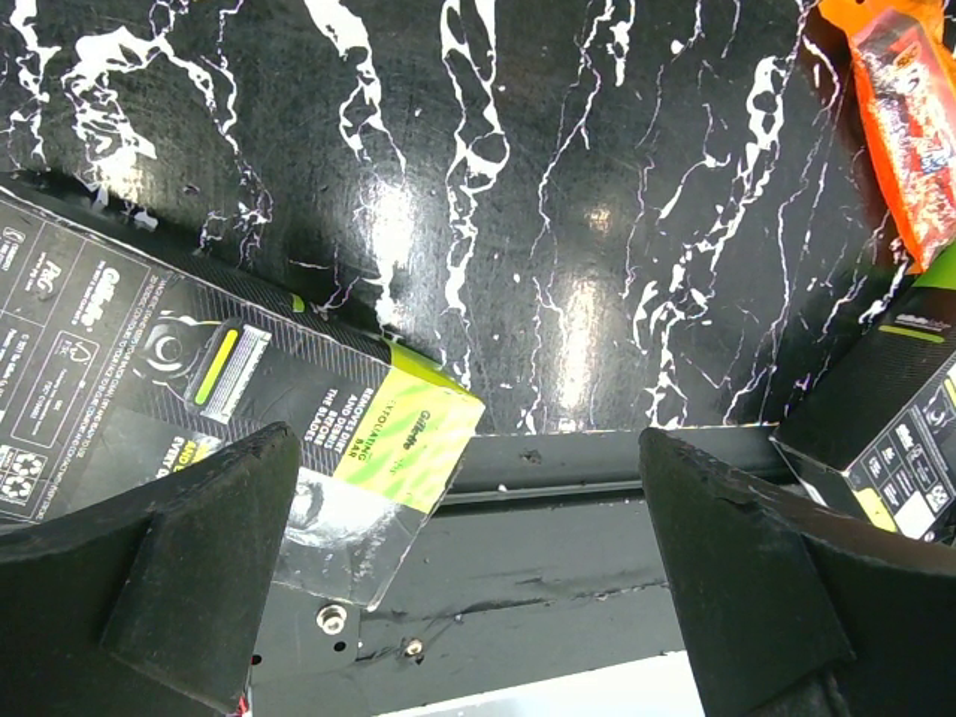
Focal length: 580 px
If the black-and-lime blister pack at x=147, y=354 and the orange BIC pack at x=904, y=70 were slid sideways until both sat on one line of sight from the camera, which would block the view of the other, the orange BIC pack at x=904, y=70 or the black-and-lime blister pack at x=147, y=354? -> the black-and-lime blister pack
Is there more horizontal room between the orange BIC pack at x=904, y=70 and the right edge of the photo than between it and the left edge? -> no
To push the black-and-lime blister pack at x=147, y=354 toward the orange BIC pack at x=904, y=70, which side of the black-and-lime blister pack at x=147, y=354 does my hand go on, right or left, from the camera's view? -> left
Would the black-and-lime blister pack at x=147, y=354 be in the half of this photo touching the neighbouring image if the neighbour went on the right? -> no
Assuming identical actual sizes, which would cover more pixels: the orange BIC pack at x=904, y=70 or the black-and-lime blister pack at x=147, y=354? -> the black-and-lime blister pack
